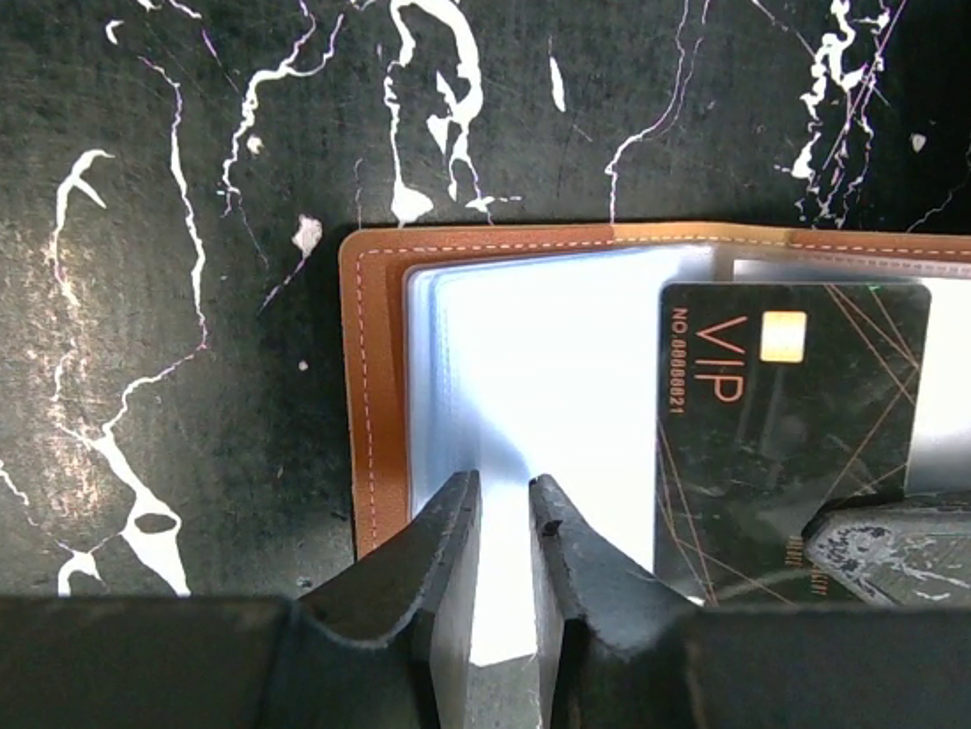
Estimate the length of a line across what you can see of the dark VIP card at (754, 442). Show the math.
Physical size ≈ 5.4 cm
Edges: (659, 441), (908, 446)
Size in pixels = √((908 - 659)² + (446 - 441)²) = 249 px
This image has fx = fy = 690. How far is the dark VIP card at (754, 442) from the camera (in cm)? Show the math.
Distance = focal length × physical size / size in pixels = 690 × 5.4 / 249 = 15.0 cm
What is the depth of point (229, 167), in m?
0.126
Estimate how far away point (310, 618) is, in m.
0.037
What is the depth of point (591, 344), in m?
0.152
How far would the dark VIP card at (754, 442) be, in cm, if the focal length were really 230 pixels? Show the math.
Distance = focal length × physical size / size in pixels = 230 × 5.4 / 249 = 5.0 cm
